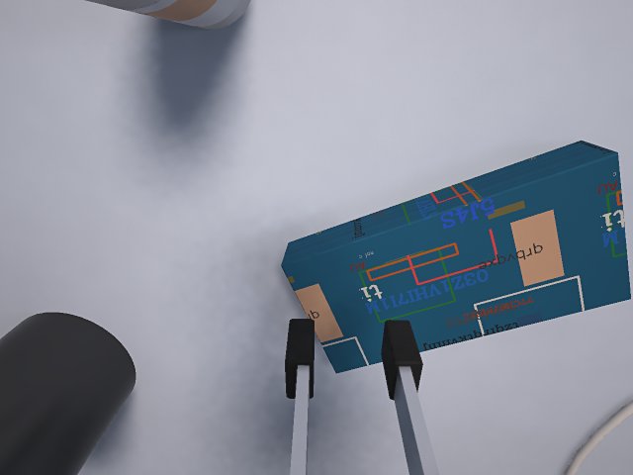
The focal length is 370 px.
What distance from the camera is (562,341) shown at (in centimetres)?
22.9

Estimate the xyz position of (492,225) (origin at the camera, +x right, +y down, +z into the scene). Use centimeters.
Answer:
(8.0, -0.6, 17.0)

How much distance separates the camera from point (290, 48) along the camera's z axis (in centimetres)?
17.1

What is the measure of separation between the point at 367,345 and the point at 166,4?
6.91 inches

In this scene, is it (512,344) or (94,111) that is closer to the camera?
(94,111)

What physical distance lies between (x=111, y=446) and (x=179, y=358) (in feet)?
0.41

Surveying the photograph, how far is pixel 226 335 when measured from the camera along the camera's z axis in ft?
0.81

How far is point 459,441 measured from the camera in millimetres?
273

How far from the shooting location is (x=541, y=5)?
0.514 feet

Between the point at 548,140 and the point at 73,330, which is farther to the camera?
the point at 73,330

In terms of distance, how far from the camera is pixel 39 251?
22.9cm

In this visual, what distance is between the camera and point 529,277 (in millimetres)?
180

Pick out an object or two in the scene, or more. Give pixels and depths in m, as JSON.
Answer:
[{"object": "mug", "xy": [58, 392], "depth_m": 0.207}, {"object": "box", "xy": [469, 257], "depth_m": 0.178}]

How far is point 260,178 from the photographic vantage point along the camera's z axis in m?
0.20

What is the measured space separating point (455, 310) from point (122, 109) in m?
0.20

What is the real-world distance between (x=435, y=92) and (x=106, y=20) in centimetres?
15.6

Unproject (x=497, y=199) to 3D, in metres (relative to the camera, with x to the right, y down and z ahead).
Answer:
(0.080, -0.017, 0.165)

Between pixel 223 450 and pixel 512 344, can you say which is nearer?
pixel 512 344
